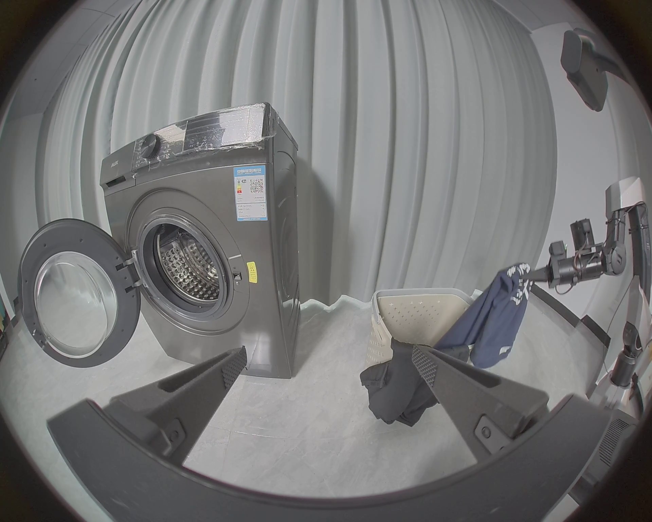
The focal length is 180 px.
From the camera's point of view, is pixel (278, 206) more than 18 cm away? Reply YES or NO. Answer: YES
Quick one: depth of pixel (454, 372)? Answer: Roughly 5.7 cm from the viewpoint.
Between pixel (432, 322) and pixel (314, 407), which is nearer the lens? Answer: That's pixel (314, 407).
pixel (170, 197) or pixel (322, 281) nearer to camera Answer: Pretty sure it's pixel (170, 197).
